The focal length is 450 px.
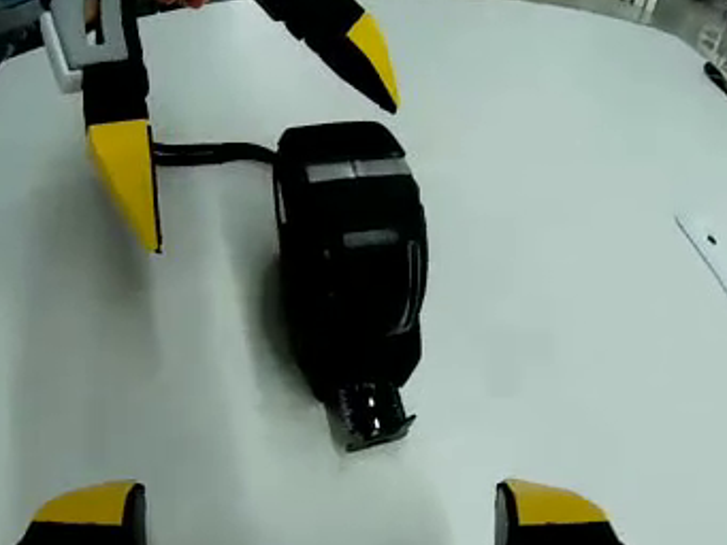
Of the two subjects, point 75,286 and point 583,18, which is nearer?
point 75,286

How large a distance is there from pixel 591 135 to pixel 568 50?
0.21 m

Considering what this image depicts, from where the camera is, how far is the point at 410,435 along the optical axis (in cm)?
17.0

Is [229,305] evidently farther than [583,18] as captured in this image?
No

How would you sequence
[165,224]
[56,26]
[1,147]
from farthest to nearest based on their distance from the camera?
[1,147] → [165,224] → [56,26]

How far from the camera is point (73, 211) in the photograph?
22.8cm

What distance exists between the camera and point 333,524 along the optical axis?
0.15 metres

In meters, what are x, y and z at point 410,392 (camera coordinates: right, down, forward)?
(0.020, 0.050, 0.182)

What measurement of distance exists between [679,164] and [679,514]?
1.000 ft

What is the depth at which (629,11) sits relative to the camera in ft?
11.49

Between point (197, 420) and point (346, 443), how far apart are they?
0.06 meters

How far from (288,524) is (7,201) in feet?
0.88

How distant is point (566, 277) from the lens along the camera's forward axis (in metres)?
0.23

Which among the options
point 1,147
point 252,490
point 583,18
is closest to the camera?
point 252,490

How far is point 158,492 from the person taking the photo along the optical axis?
0.471 ft

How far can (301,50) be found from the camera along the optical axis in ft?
1.22

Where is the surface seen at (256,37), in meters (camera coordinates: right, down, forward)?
(-0.099, -0.229, 0.387)

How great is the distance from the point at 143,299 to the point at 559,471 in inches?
7.98

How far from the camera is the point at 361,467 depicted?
160 millimetres

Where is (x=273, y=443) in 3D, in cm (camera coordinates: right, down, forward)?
(-3.4, 6.6, 16.3)

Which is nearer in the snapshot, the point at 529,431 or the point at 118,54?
the point at 118,54

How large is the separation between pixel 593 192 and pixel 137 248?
0.29 m

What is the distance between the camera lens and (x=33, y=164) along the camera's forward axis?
0.835 feet
